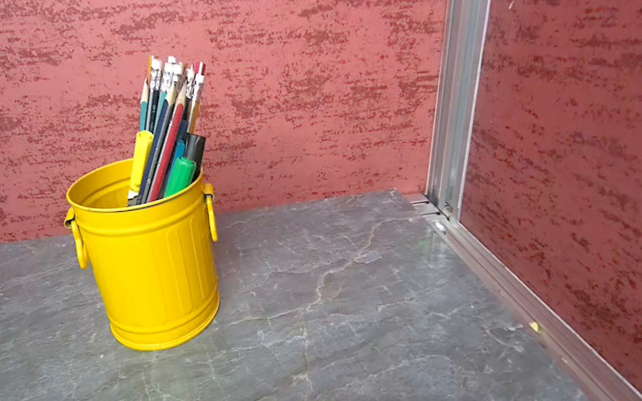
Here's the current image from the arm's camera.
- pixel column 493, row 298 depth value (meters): 0.357
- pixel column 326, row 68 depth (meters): 0.479
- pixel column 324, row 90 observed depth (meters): 0.487
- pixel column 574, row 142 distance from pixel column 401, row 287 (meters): 0.187
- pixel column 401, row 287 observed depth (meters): 0.369
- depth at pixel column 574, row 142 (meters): 0.375
